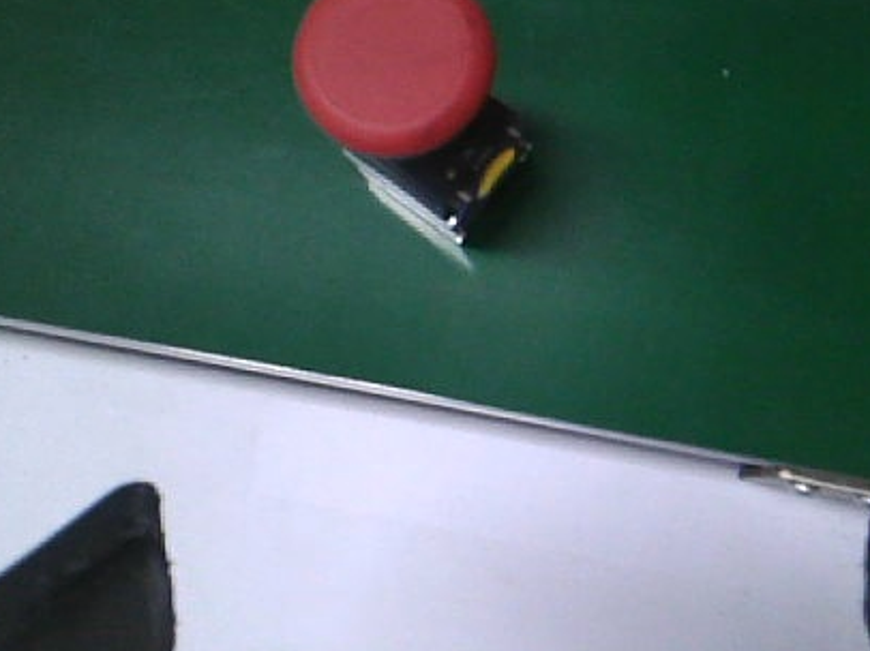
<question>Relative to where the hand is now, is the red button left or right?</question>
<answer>left</answer>
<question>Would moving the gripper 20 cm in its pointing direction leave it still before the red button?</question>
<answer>no</answer>
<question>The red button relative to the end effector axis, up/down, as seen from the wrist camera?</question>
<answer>up 4.0 cm</answer>
